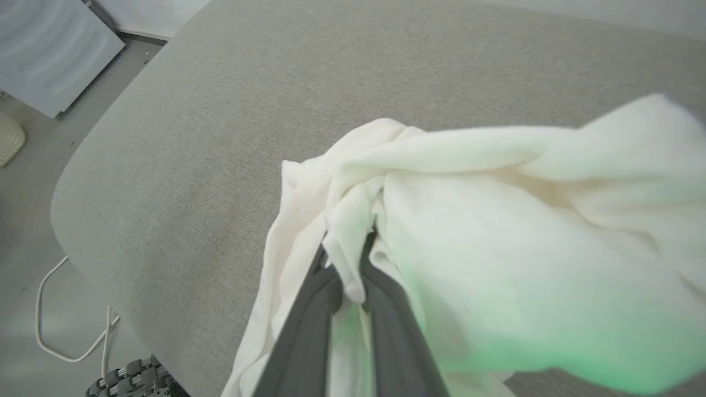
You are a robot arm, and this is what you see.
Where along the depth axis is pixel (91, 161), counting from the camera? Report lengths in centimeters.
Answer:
33.1 centimeters, roughly.
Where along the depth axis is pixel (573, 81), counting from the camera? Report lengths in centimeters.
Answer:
That's 21.0 centimeters.
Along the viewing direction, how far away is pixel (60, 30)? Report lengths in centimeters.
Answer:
97.9 centimeters, roughly.
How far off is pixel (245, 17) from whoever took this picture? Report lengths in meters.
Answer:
0.376 meters or so.
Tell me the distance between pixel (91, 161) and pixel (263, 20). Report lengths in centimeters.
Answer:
Close to 28.5 centimeters.
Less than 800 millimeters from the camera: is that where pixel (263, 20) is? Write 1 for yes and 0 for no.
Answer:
1
